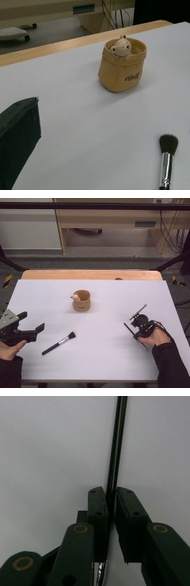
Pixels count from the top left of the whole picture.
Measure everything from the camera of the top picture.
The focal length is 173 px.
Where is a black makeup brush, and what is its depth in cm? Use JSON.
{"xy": [166, 158], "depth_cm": 22.0}
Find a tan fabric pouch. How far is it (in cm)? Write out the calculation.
Position in the image: (121, 66)
Edge pixels: (115, 92), (128, 38)
Apparent span = √((128 − 115)² + (92 − 38)²) = 56 px
Physical span ≈ 9.8 cm
Depth = focal length × physical span / apparent span = 173 × 9.8 / 56 = 30.3 cm
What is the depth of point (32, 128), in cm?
8.4
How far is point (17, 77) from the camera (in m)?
0.35
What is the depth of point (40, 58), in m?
0.41
